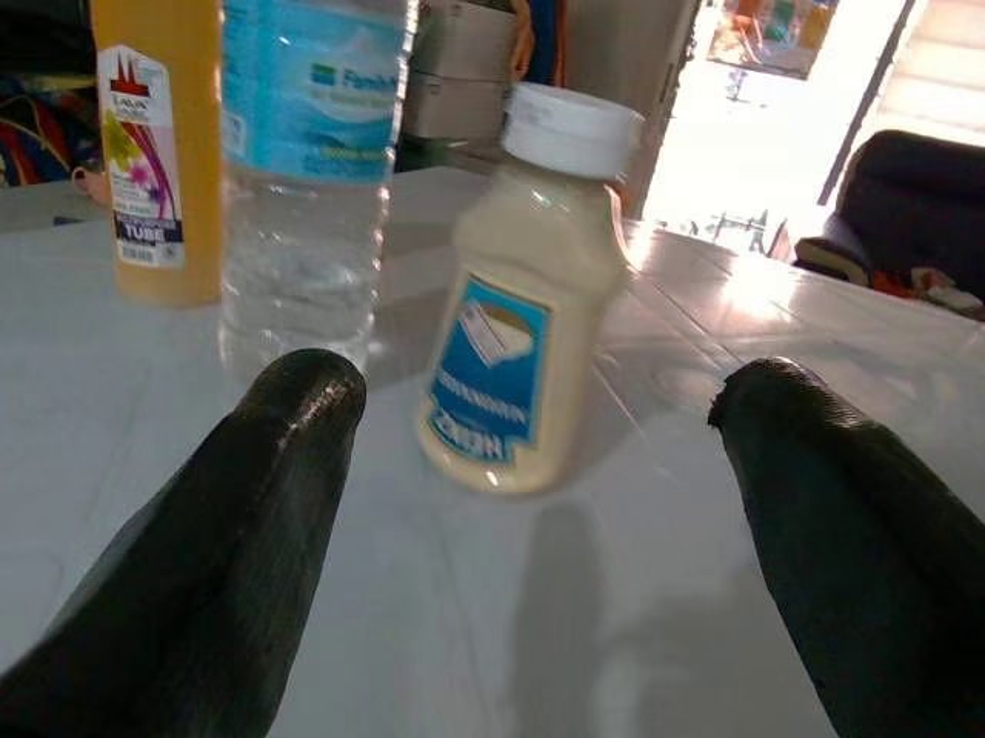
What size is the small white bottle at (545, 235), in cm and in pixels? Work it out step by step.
Physical size ≈ 13.0 cm
Endpoints: (470, 485), (587, 96)
Size in pixels = sqrt((587 - 470)^2 + (485 - 96)^2) = 406 px
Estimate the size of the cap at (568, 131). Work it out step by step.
Physical size ≈ 3.8 cm
Endpoints: (509, 117), (635, 149)
Size in pixels = sqrt((635 - 509)^2 + (149 - 117)^2) = 130 px
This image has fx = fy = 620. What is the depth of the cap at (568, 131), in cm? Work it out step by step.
Depth = focal length * physical size / size in pixels = 620 * 3.8 / 130 = 18.1 cm
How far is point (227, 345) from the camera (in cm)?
25.1
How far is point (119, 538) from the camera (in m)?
0.068
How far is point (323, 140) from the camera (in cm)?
19.3
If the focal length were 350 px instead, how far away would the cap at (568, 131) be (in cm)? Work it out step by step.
Depth = focal length * physical size / size in pixels = 350 * 3.8 / 130 = 10.2 cm
